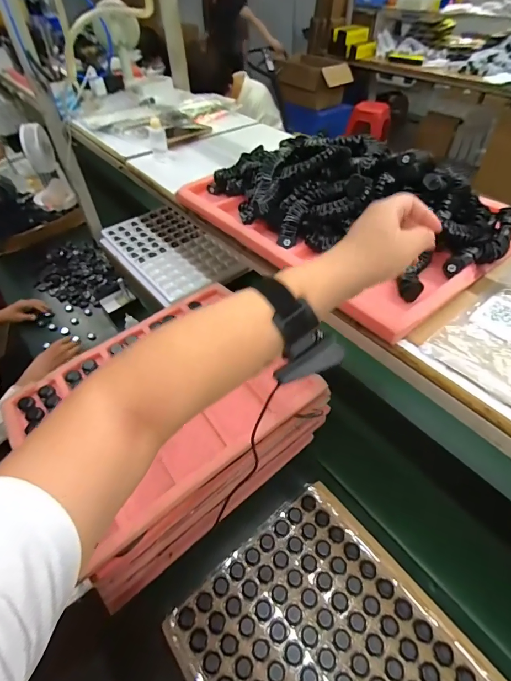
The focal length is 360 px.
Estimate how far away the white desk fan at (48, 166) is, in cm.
137.0
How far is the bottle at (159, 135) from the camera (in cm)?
79.9
